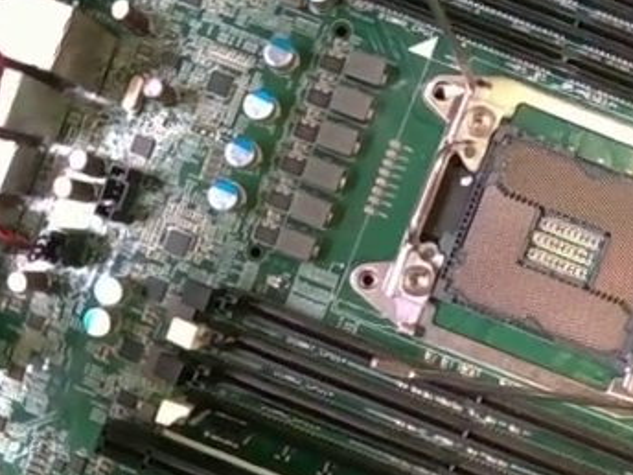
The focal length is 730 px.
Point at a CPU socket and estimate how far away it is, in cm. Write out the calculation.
Pixel: (619, 267)
Opposite edges: (515, 380), (619, 122)
Apparent size = √((619 - 515)² + (380 - 122)²) = 278 px
Actual size ≈ 7.7 cm
Depth = focal length × actual size / apparent size = 730 × 7.7 / 278 = 20.2 cm
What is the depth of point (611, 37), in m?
0.197
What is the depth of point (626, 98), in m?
0.199
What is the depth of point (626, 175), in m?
0.198
